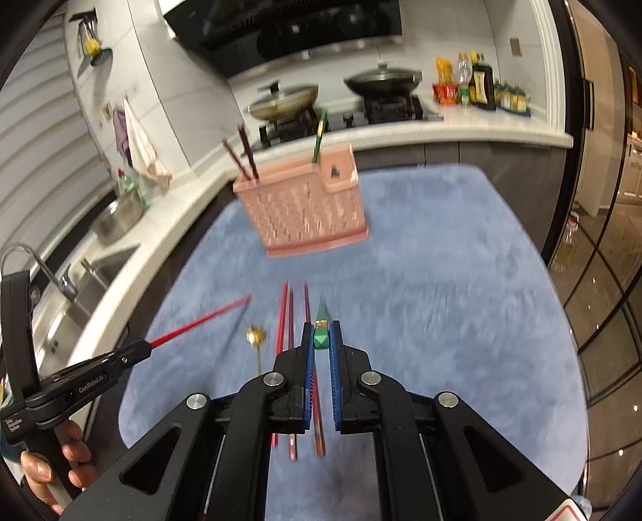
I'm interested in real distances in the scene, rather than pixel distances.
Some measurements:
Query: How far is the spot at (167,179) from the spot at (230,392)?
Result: 89.5 centimeters
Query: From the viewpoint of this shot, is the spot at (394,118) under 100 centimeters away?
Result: Yes
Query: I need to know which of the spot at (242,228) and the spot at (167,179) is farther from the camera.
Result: The spot at (167,179)
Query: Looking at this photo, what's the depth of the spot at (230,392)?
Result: 27.6 centimeters
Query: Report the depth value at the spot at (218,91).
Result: 91.6 centimeters
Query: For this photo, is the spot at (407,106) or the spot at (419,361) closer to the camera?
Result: The spot at (419,361)
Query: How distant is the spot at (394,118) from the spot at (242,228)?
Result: 64.8 centimeters
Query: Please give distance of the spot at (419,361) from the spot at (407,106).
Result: 94.9 centimeters
